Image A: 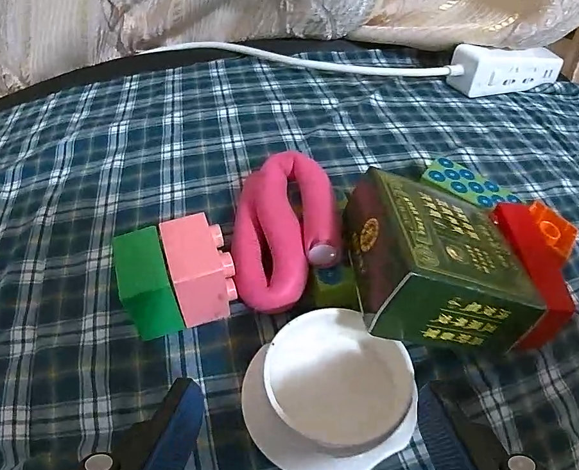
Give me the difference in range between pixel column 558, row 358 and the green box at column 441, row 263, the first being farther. About 3.0cm.
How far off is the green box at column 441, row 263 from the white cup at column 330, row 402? About 5.5cm.
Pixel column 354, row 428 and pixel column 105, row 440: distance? About 9.1cm.
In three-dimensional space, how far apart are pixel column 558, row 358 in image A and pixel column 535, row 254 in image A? About 5.2cm.
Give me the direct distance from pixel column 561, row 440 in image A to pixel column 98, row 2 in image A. About 44.3cm.
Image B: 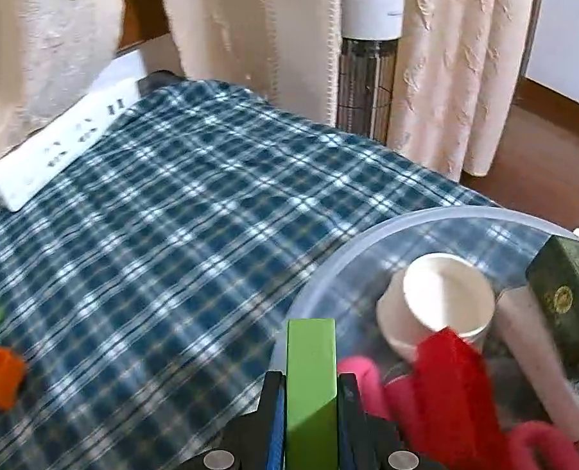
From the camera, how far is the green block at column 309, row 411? About 10.4cm.
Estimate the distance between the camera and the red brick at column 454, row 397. About 13.6cm.
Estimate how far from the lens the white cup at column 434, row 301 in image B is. About 18.3cm.
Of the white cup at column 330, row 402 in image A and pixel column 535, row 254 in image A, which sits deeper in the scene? Pixel column 535, row 254 in image A.
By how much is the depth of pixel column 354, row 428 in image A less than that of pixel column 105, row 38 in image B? 21.1cm.
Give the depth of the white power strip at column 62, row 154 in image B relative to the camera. About 33.6cm.
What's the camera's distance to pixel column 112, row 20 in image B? About 31.1cm.
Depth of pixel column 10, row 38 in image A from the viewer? About 27.8cm.
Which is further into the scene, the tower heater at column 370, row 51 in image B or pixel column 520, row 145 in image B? Pixel column 520, row 145 in image B.
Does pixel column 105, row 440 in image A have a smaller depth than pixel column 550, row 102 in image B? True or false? True.
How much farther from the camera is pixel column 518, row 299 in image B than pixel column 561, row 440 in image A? 5.2cm.
